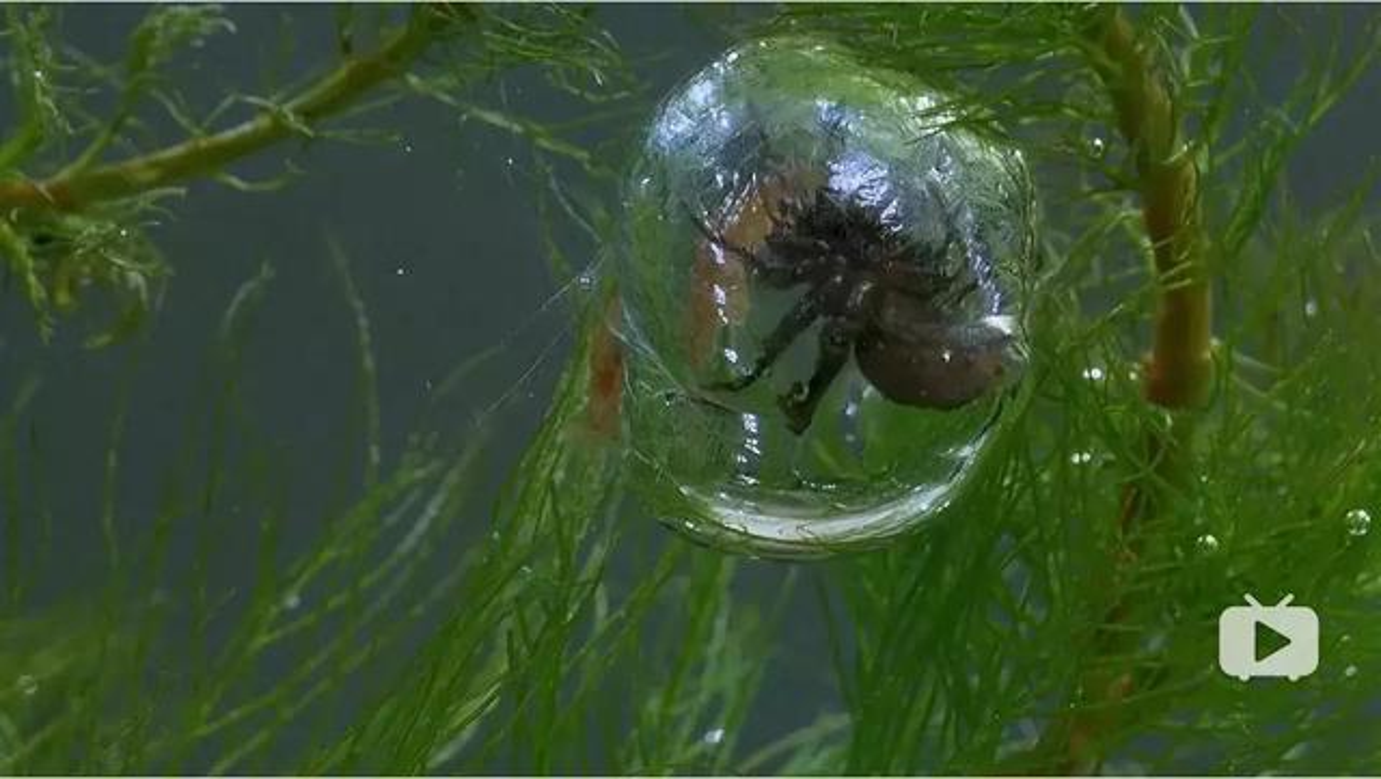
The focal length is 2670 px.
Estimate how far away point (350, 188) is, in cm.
14.4
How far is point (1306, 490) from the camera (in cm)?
13.4
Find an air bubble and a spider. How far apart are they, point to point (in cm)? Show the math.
Air bubble: pixel (862, 370), depth ≈ 10.7 cm
Spider: pixel (866, 309), depth ≈ 10.6 cm
Offset across the image ≈ 0.2 cm
Depth offset = 10.7 − 10.6 = 0.1 cm
Distance = √(offset across the image² + depth offset²) = √(0.2² + 0.1²) = 0.2 cm
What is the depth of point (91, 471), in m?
0.140
